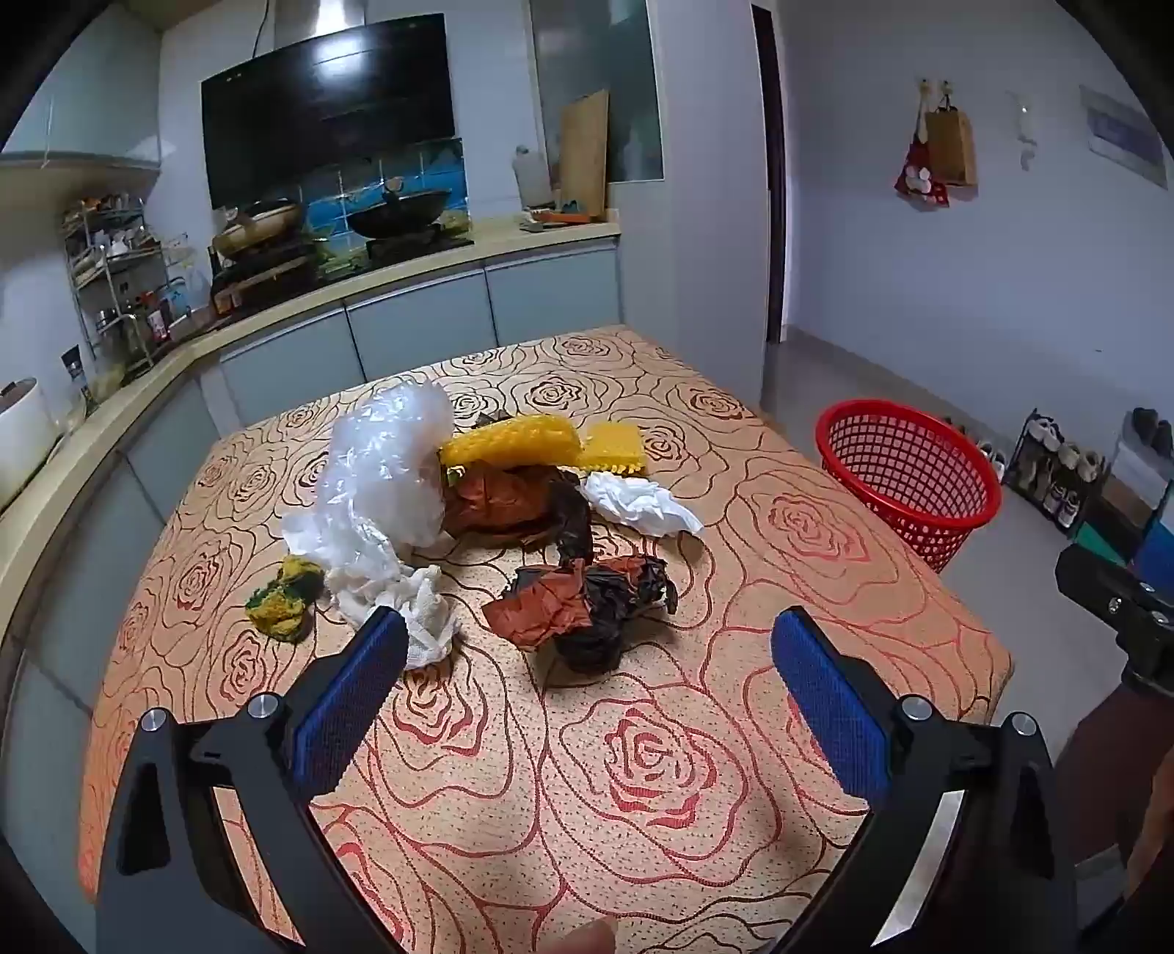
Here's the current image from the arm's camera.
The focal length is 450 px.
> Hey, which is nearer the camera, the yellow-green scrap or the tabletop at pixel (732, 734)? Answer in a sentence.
In the depth comparison of the yellow-green scrap and the tabletop, the closer one is the tabletop.
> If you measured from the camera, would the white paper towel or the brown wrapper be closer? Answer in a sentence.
Weighing the white paper towel against the brown wrapper for camera distance, the nearer is the white paper towel.
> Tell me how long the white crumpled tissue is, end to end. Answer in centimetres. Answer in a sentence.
The physical length of the white crumpled tissue comes to roughly 8.5 cm.
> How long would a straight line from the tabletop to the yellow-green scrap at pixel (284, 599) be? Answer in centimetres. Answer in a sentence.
The direct distance between the tabletop and the yellow-green scrap works out to 27.0 cm.
